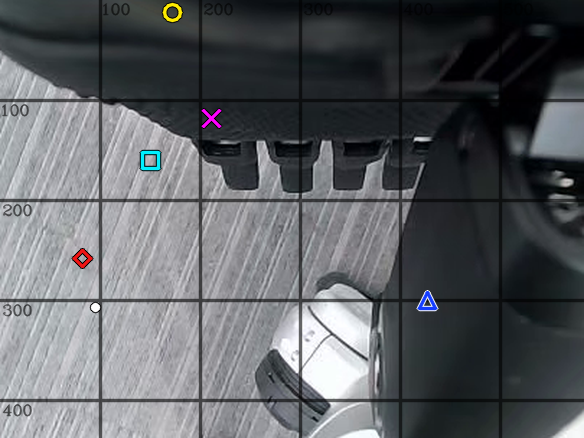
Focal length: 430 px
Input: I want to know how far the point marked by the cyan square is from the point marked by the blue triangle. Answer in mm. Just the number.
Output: 603
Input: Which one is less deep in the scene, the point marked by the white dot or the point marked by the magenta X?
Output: point marked by the magenta X
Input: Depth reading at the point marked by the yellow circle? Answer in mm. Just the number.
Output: 52
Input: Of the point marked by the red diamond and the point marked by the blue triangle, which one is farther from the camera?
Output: point marked by the red diamond
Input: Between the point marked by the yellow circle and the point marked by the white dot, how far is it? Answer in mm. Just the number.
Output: 624
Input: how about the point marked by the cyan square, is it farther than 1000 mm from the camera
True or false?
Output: false
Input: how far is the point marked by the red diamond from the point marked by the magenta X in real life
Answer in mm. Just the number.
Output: 602
